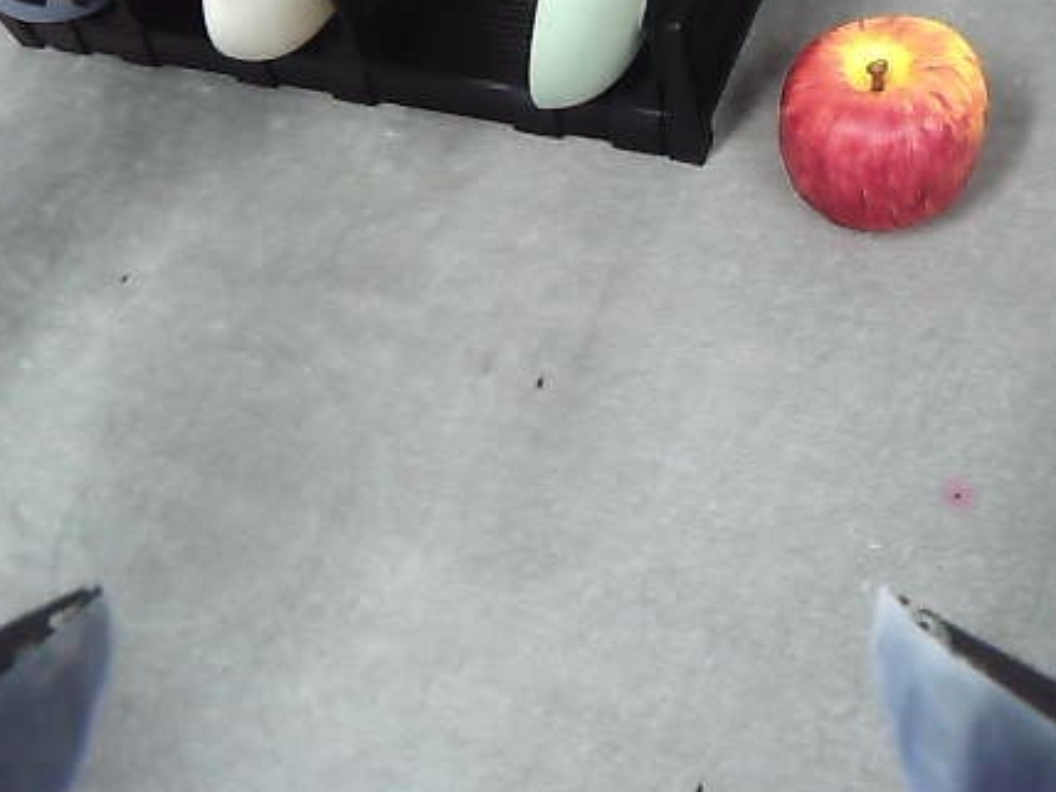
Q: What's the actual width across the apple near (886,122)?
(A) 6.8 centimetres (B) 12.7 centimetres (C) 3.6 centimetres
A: A
